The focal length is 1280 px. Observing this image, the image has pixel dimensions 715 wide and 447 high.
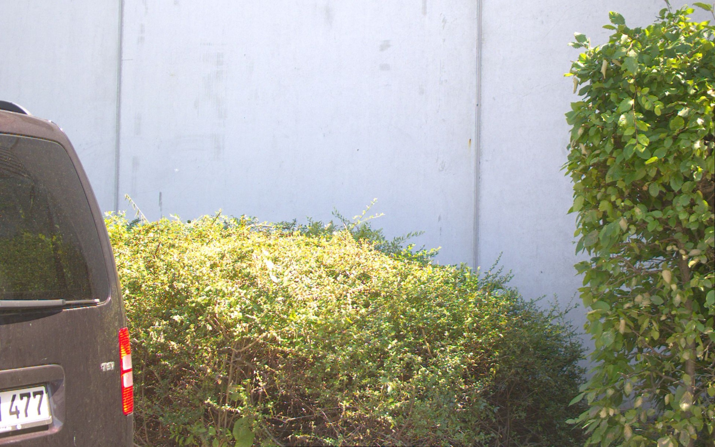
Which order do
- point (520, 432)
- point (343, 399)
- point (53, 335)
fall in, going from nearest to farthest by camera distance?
1. point (53, 335)
2. point (343, 399)
3. point (520, 432)

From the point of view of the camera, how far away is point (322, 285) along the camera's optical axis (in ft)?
18.0

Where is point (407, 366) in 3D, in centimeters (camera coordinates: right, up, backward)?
(21, -59, -513)

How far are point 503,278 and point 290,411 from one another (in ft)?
8.36

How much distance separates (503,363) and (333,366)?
1.08 m

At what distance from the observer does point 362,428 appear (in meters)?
4.84

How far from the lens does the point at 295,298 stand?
516 cm

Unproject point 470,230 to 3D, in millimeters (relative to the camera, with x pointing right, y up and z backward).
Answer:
(670, -63, -7444)

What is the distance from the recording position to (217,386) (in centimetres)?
512

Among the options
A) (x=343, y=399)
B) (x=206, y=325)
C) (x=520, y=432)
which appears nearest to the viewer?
(x=343, y=399)

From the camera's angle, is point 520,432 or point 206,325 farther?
point 520,432

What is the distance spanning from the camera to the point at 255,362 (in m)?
5.02

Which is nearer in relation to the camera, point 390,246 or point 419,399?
point 419,399

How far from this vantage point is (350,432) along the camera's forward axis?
499 cm

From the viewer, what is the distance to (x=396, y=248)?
7723 millimetres

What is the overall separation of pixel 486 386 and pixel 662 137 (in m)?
1.65

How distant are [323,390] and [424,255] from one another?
2.65 m

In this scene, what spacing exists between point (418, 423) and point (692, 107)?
156cm

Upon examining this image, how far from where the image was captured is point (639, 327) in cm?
455

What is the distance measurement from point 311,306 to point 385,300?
1.18 feet

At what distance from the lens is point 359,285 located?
547cm

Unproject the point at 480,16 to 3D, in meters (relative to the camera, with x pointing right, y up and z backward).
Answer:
(0.73, 1.16, -7.39)

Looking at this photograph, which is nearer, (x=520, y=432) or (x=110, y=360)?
(x=110, y=360)
